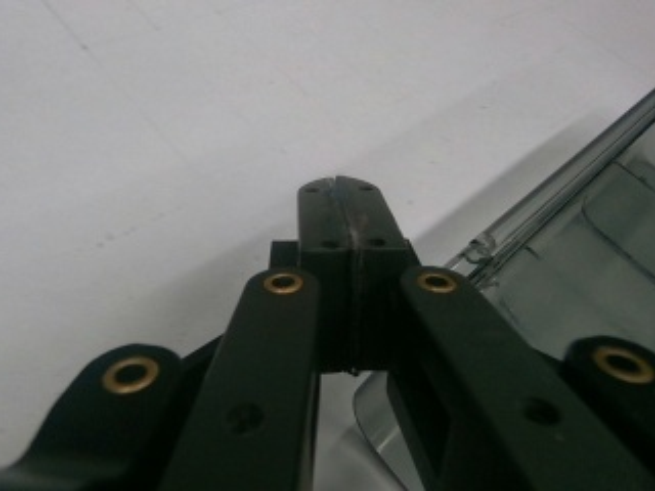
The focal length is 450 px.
Measured in 3D, the distance from point column 127, row 371 to point column 215, row 238 is 7.6 centimeters.
distance from point column 158, row 213 to point column 402, row 371 is roughly 9.0 centimeters
The difference in camera distance, point column 103, row 97 minus point column 496, row 322, is 8.6 centimeters.
The z-distance from the camera to point column 127, row 371 is 6.1 centimeters.
In the comparison between point column 402, row 371 and point column 215, row 238, the closer to the camera is point column 402, row 371.
Point column 158, row 213 appears at a camera distance of 13.3 centimeters.
